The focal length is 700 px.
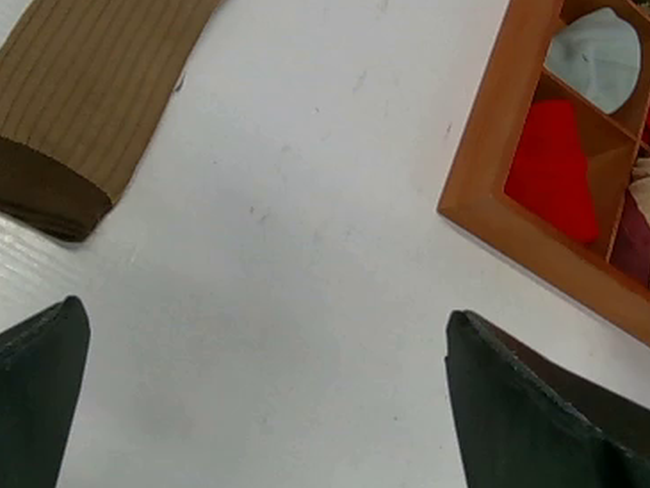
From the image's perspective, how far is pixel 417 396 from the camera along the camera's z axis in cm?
39.1

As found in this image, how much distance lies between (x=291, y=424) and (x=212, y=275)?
86mm

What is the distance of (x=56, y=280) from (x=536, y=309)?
0.934ft

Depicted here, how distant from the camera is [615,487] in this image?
2.89 inches

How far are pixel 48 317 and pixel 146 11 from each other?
247 mm

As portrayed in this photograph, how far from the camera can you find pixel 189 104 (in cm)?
35.1

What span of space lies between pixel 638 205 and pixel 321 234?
0.629ft

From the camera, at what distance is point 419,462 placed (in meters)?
0.386

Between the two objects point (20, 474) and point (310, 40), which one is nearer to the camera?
point (20, 474)

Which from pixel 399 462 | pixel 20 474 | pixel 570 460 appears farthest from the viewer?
pixel 399 462

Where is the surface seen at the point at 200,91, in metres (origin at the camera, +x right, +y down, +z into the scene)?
(-0.064, -0.078, 0.355)

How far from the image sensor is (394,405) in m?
0.383

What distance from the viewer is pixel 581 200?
41.2 centimetres

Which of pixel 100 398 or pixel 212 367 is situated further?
pixel 212 367

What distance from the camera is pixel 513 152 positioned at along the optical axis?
38.8 cm

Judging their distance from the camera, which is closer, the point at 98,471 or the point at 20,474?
the point at 20,474

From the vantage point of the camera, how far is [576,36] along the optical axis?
0.429 m

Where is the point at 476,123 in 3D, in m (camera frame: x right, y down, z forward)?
(0.091, -0.072, 0.423)

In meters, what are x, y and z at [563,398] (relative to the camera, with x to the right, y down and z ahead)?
(0.033, 0.021, 0.097)

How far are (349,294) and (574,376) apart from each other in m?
0.275

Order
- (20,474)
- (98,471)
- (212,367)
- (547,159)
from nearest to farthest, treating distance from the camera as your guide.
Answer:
(20,474) → (98,471) → (212,367) → (547,159)

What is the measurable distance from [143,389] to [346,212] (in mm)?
143

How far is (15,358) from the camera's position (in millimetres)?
109
